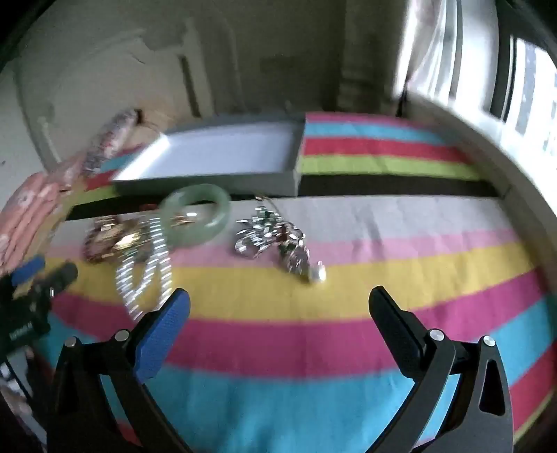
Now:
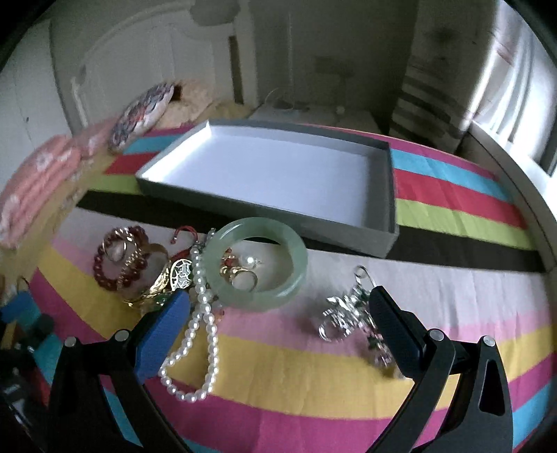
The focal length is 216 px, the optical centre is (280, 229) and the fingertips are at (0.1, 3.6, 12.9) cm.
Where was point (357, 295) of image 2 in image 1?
[261, 214]
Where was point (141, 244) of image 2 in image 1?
[117, 225]
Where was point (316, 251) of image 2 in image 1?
[241, 200]
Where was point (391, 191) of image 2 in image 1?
[301, 147]
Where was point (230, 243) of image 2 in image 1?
[179, 207]
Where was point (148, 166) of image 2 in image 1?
[119, 172]
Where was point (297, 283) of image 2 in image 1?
[222, 218]
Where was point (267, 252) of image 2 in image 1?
[205, 207]
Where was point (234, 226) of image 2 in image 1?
[179, 194]
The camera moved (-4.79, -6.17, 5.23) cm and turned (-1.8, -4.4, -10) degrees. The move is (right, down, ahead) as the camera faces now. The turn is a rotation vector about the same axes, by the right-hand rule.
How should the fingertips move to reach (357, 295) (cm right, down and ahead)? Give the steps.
Same point in image 1: (261, 214)
Lens distortion: small
With the camera's turn undone = (261, 214) rotated by (1.8, 4.4, 10) degrees = (281, 206)
Disparity in y = 206 − 295 = -89 px
Pixels from centre = 206 − 229 = -23 px
Depth = (focal length × move down − pixels from centre × move ahead) / disparity = (216 × (-6.17) − (-23) × 5.23) / (-89) = (-1332.72 − (-120.29)) / (-89) = -1212.43 / (-89) = 13.6 cm
Right of the camera ≈ 5.3 cm
Down from the camera ≈ 4.5 cm
From the fingertips = (right, down, depth) − fingertips = (5.3, 4.5, 13.6) − (0.1, 3.6, 12.9) = (5.2, 0.9, 0.7) cm
Between the fingers? no
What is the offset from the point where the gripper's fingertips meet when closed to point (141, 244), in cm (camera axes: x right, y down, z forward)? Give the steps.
Same point in image 1: (117, 225)
Lens distortion: too large to triangulate
Depth ≈ 17.8 cm
Right of the camera ≈ -13.6 cm
Down from the camera ≈ 1.4 cm
From the fingertips = (right, down, depth) − fingertips = (-13.6, 1.4, 17.8) − (0.1, 3.6, 12.9) = (-13.7, -2.2, 4.9) cm
Between the fingers? no
